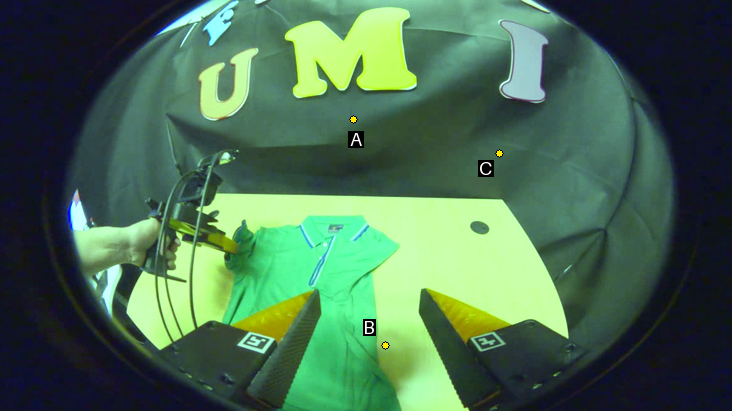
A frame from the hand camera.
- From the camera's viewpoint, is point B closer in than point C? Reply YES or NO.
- YES
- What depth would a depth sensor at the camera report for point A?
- 0.510 metres
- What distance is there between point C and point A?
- 0.430 metres
